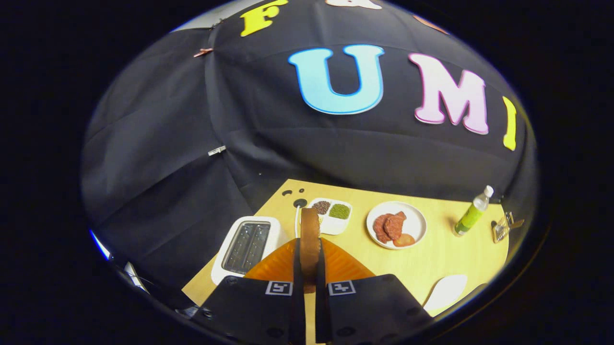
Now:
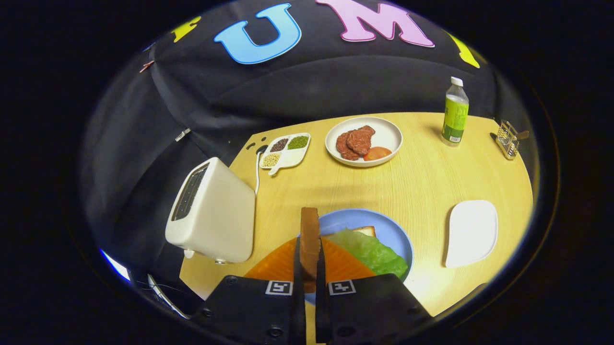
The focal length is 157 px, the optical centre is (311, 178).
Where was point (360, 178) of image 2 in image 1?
[387, 257]
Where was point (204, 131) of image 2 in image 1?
[239, 154]
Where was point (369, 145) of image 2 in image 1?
[400, 232]
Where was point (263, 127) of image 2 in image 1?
[299, 174]
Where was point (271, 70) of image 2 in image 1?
[335, 126]
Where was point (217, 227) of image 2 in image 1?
hidden
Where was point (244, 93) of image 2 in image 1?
[298, 137]
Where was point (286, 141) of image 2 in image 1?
[327, 205]
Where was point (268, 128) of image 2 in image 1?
[305, 178]
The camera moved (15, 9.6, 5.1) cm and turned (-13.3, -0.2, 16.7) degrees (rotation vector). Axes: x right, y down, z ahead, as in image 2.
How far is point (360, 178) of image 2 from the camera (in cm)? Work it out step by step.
Same point in image 1: (387, 257)
Lens distortion: too large to triangulate
Depth by eye ~ 32.2 cm
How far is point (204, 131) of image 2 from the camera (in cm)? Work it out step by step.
Same point in image 1: (239, 154)
Lens distortion: too large to triangulate
Depth by eye ~ 66.8 cm
